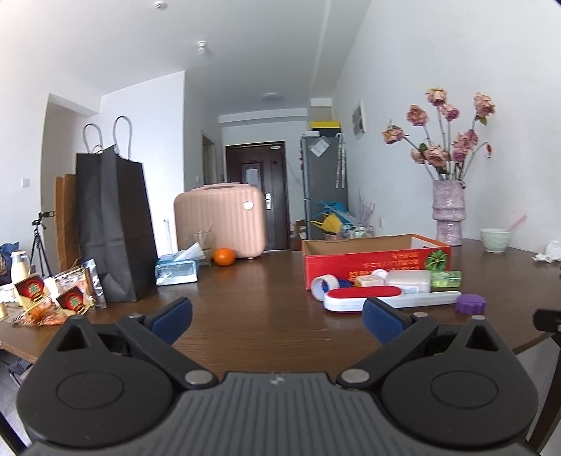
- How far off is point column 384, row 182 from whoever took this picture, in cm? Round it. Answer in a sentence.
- The distance between the lens and point column 384, row 182 is 209 centimetres.
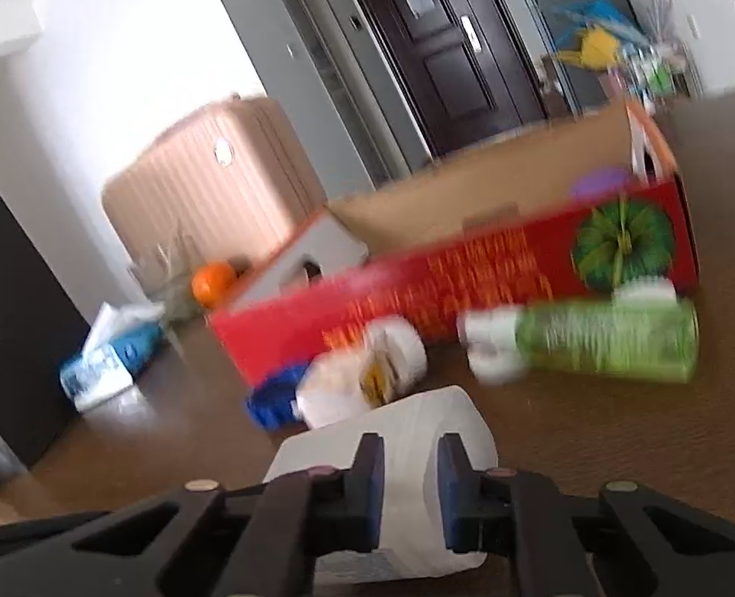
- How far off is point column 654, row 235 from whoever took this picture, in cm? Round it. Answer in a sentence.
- The distance between the lens and point column 654, row 235 is 26 centimetres.
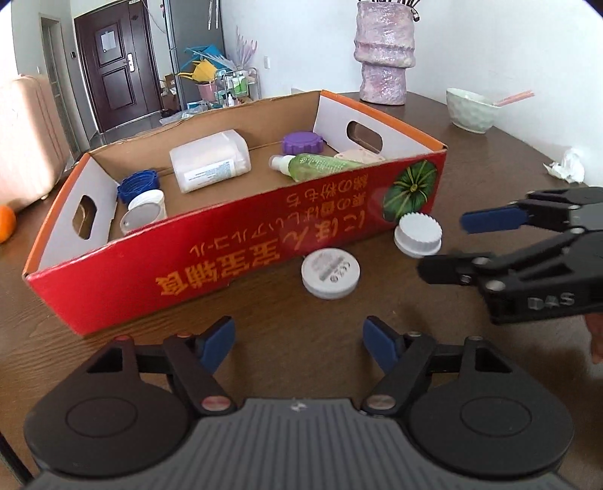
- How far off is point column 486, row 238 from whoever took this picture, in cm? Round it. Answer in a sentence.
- The distance between the lens and point column 486, row 238 is 22 centimetres.
